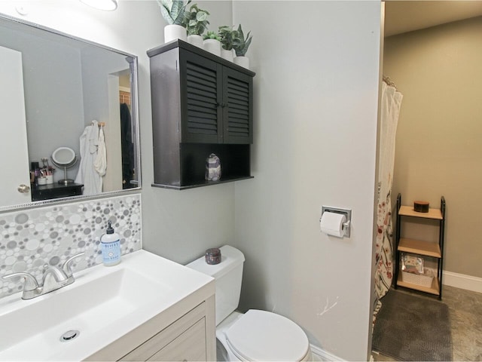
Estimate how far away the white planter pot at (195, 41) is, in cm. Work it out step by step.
Endpoints: (187, 37), (203, 43)
Real size ≈ 8.6 cm
Size in the image = sqrt((203 - 187)^2 + (43 - 37)^2) = 17 px
Focal length ≈ 260 px
Distance from the camera = focal length * real size / size in the image = 260 * 8.6 / 17 = 131.5 cm
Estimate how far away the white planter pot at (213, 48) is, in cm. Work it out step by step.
Endpoints: (203, 47), (221, 47)
Real size ≈ 9.7 cm
Size in the image = 221 - 203 = 18 px
Distance from the camera = focal length * real size / size in the image = 260 * 9.7 / 18 = 140.1 cm
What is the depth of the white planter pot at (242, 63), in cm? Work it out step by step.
Endpoints: (233, 58), (249, 65)
Real size ≈ 10.4 cm
Size in the image = sqrt((249 - 233)^2 + (65 - 58)^2) = 17 px
Distance from the camera = focal length * real size / size in the image = 260 * 10.4 / 17 = 159.1 cm
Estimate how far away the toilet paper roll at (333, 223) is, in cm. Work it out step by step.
Endpoints: (333, 212), (333, 236)
Real size ≈ 13.5 cm
Size in the image = 236 - 212 = 24 px
Distance from the camera = focal length * real size / size in the image = 260 * 13.5 / 24 = 146.2 cm
